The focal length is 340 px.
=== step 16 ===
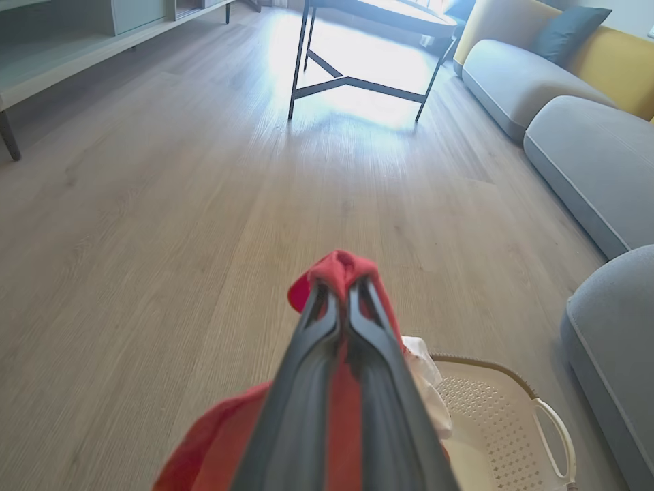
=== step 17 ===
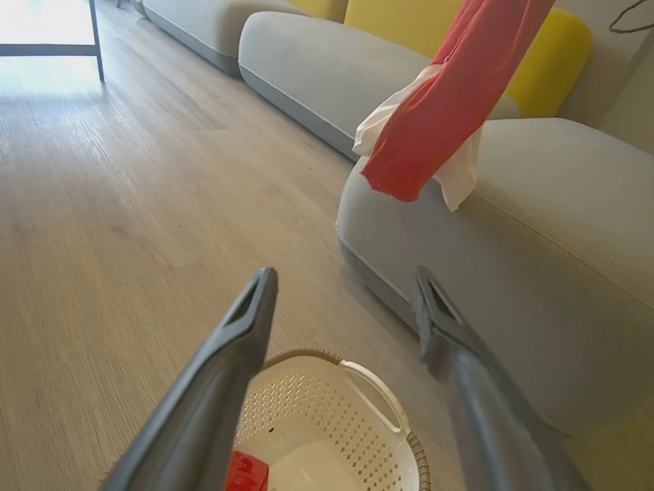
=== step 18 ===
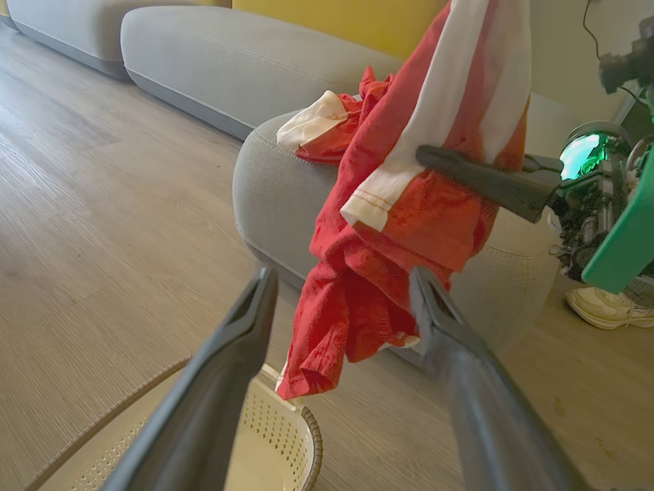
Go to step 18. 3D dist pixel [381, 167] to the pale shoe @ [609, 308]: 856 mm.
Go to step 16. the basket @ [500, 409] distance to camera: 536 mm.
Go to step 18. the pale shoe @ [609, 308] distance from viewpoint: 737 mm.
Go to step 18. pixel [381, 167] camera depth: 207 mm.
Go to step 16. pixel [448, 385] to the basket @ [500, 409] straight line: 92 mm.
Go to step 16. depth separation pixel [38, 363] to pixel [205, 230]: 274 mm.
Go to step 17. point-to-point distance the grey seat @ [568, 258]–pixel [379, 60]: 912 mm.
